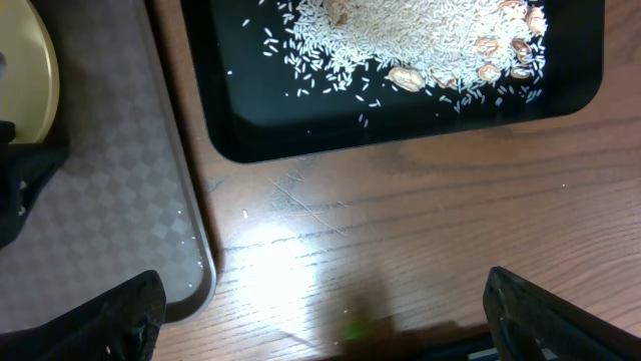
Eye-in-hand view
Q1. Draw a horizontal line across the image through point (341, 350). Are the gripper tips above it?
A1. Yes

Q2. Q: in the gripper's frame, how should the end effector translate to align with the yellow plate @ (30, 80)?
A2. Left 222 mm, up 37 mm

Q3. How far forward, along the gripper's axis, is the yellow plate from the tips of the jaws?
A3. 183 mm

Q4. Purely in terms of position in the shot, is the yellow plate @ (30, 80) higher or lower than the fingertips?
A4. Higher

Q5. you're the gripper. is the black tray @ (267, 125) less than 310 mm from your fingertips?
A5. Yes

